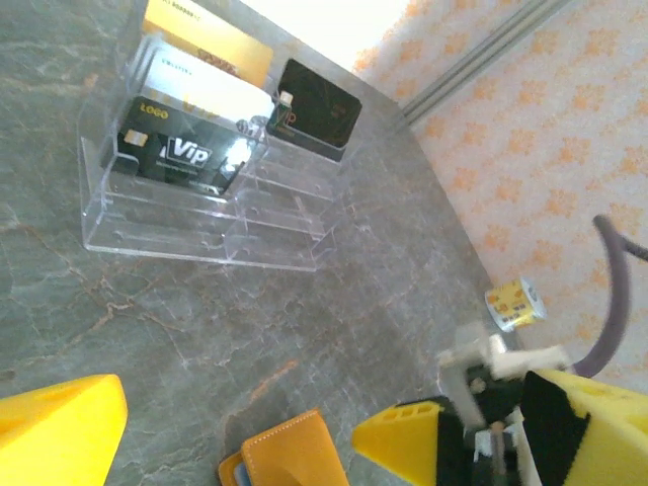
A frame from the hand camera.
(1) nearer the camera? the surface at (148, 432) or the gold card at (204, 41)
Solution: The surface at (148, 432)
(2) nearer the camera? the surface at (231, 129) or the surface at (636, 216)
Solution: The surface at (231, 129)
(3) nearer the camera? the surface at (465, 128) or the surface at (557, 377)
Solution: The surface at (557, 377)
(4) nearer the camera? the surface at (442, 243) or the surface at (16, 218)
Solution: The surface at (16, 218)
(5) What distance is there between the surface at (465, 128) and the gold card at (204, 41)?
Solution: Approximately 28.0 in
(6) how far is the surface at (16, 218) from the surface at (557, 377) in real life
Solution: Approximately 10.0 in
